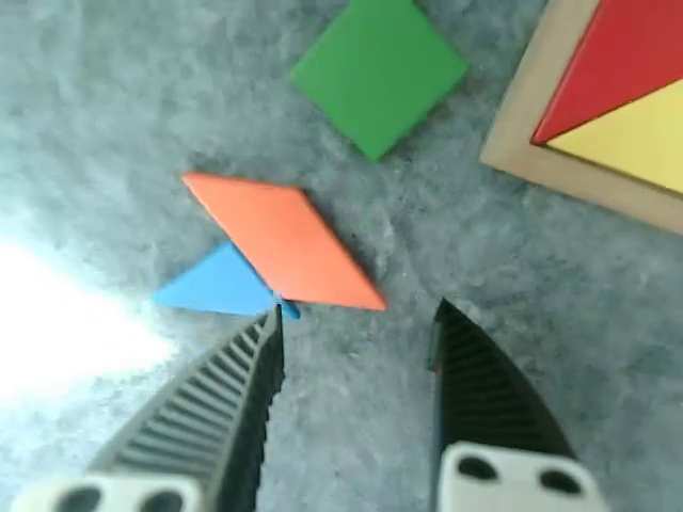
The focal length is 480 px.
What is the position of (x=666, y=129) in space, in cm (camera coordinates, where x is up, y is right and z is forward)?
(3.1, 8.5, 12.2)

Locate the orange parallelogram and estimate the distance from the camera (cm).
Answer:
[283, 241], 13.4 cm

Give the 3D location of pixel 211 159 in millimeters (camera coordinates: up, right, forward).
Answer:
(26, -33, 136)

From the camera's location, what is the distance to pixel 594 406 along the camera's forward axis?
16.9cm

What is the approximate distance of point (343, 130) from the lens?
12.4 cm

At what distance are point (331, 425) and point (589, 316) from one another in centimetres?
9.2

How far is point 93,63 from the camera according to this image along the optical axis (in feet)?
0.42

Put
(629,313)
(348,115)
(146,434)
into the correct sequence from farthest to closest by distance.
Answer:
(629,313) → (348,115) → (146,434)

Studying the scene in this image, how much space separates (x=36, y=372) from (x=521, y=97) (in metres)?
0.17

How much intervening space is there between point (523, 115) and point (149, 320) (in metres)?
0.12

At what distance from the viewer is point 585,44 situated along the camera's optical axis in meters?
0.12

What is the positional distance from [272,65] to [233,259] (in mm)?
54

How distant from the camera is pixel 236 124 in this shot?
0.434 feet

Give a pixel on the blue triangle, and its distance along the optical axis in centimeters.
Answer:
(216, 289), 14.3 centimeters

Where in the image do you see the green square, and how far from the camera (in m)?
[379,73], 0.118 m

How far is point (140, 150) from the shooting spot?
0.14 metres

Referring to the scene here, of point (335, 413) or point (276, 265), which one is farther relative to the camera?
point (335, 413)

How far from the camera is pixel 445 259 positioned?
0.476ft

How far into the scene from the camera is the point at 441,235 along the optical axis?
142mm

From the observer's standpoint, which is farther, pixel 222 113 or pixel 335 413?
pixel 335 413
